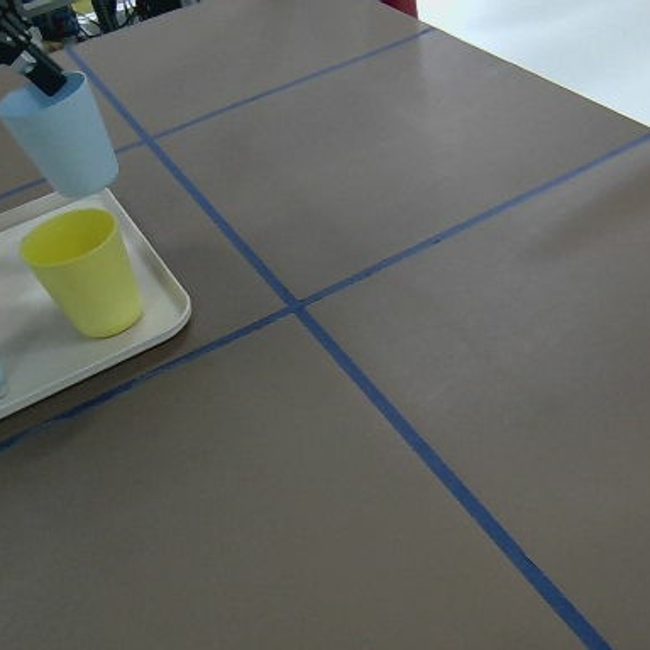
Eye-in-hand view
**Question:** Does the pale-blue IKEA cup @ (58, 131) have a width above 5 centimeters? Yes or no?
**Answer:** yes

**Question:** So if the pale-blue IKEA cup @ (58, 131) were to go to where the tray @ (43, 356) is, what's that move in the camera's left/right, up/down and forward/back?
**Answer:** 1.4 centimeters to the left; 18.4 centimeters down; 0.4 centimeters forward

